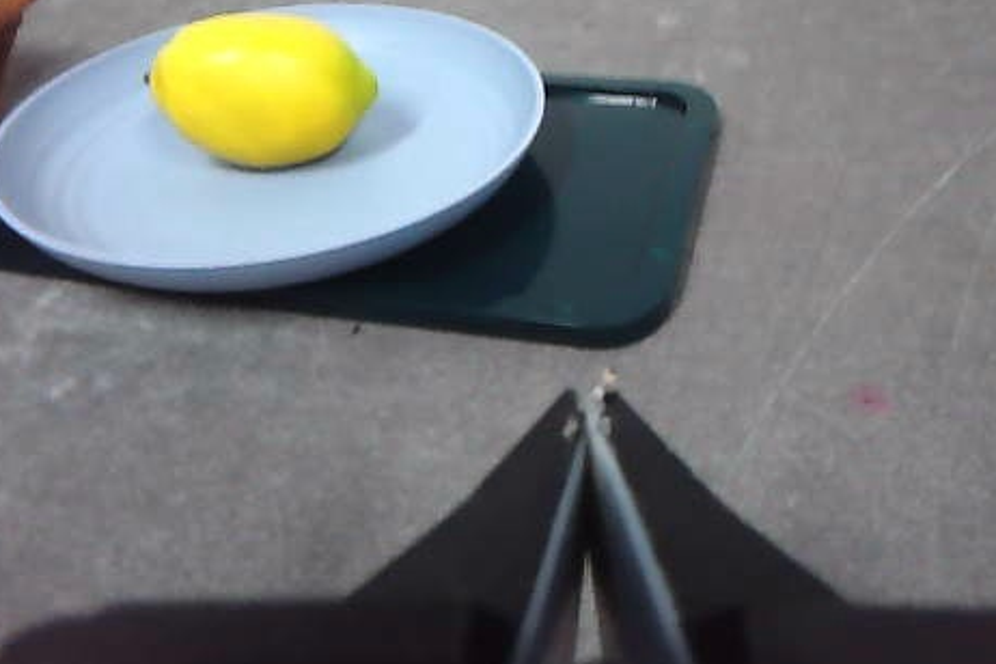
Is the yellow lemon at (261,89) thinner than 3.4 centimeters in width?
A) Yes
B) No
B
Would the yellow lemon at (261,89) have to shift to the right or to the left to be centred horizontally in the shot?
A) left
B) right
B
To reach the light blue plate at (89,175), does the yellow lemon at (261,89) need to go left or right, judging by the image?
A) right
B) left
B
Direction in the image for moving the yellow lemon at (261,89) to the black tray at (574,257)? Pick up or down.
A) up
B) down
B
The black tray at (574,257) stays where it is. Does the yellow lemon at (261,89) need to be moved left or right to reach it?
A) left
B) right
B
